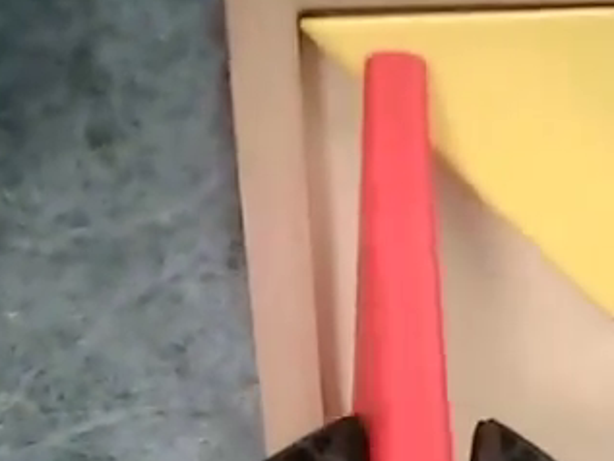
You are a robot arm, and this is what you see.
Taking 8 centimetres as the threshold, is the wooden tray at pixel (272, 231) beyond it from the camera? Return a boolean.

true

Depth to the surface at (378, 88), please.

13.3 centimetres

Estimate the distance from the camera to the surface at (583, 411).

15.4 centimetres

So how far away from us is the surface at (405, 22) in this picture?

13.6 centimetres

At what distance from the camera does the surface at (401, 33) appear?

13.6 centimetres

